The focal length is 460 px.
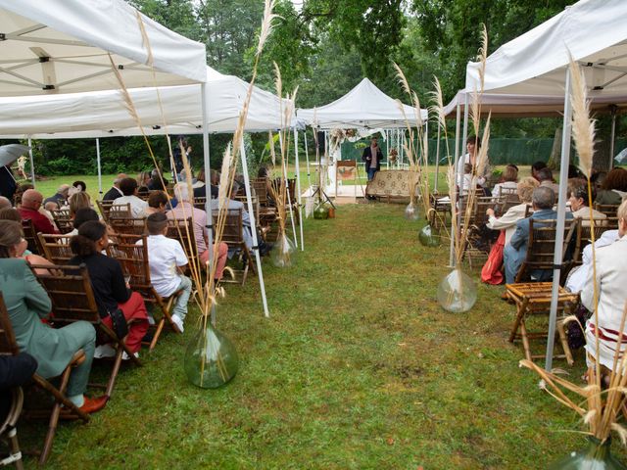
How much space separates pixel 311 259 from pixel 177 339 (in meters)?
2.89

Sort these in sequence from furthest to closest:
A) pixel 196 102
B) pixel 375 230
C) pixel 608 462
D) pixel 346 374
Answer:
pixel 375 230 → pixel 196 102 → pixel 346 374 → pixel 608 462

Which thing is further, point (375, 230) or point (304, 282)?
point (375, 230)

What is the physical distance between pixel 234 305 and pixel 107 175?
2553 centimetres

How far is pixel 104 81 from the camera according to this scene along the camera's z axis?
14.7 feet

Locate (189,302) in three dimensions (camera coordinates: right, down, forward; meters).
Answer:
(-1.33, 0.72, 4.93)

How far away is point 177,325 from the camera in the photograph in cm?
395

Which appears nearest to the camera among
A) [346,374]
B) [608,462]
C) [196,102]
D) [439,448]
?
[608,462]

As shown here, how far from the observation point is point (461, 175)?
5.35 meters

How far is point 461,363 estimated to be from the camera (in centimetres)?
347

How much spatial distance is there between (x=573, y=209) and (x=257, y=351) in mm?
3205

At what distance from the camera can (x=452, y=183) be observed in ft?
14.3

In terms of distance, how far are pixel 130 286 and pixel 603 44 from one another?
3.56m

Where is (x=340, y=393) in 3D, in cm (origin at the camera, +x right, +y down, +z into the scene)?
(18, 107, 310)

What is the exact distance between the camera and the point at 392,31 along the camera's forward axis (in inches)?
533

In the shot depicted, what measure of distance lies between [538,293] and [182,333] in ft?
9.64

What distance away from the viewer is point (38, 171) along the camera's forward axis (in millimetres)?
25750

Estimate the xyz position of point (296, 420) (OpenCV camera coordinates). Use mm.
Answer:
(-105, 1134, 2809)

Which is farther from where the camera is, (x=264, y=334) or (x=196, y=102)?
(x=196, y=102)

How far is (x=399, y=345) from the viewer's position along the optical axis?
3809 mm

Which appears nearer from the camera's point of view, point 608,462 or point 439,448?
point 608,462

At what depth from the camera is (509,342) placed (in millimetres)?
3766

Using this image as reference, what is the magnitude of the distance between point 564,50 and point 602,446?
221cm
